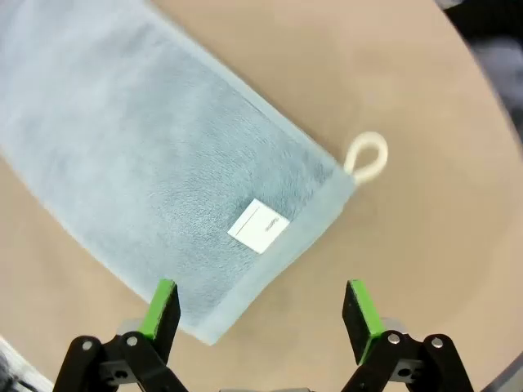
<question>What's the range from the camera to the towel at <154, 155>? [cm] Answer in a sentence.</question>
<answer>Along the camera's viewing axis, the towel at <154, 155> is 20cm out.</answer>
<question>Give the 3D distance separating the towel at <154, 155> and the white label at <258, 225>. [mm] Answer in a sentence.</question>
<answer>The white label at <258, 225> lies at a distance from the towel at <154, 155> of about 89mm.</answer>
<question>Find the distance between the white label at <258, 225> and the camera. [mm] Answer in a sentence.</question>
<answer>The white label at <258, 225> has a depth from the camera of 211mm.</answer>
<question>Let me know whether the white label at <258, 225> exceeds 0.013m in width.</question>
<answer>yes</answer>
